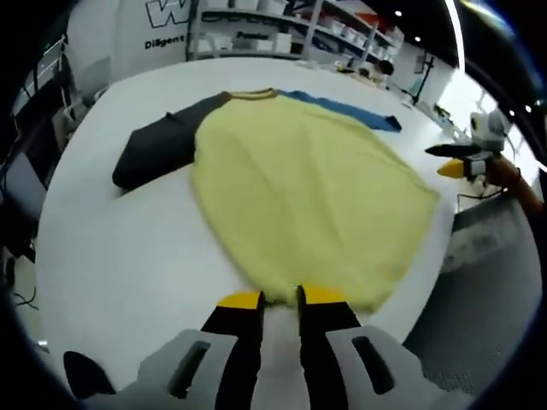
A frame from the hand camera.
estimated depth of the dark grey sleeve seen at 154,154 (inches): 6.6
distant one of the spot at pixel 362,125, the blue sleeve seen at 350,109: blue sleeve seen at 350,109
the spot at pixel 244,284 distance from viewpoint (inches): 4.9
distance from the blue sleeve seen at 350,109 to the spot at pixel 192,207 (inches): 18.0
